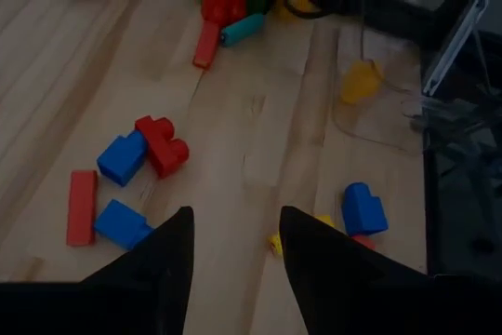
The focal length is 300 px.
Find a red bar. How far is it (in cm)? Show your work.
Pixel: (84, 178)
Edge pixels: (80, 246), (83, 170)
Size in pixels = √((83 − 80)² + (246 − 170)²) = 76 px
True size ≈ 7.7 cm
Depth = focal length × true size ÷ size in pixels = 300 × 7.7 ÷ 76 = 30.4 cm
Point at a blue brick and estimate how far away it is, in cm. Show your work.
Pixel: (121, 161)
Edge pixels: (108, 176), (142, 135)
Size in pixels = √((142 − 108)² + (176 − 135)²) = 53 px
True size ≈ 5.6 cm
Depth = focal length × true size ÷ size in pixels = 300 × 5.6 ÷ 53 = 31.7 cm
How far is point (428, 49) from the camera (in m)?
0.508
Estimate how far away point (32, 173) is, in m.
0.316
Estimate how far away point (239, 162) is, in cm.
36.7
